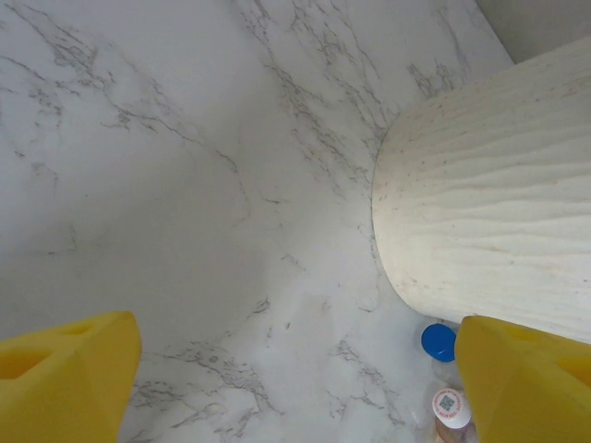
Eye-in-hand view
left/right shift for the blue cap at 438,339 - 12 cm to the right.
left/right shift for the white cap at 450,405 - 13 cm to the right.
Gripper-view vertical move to the blue cap at 438,339 - Down.
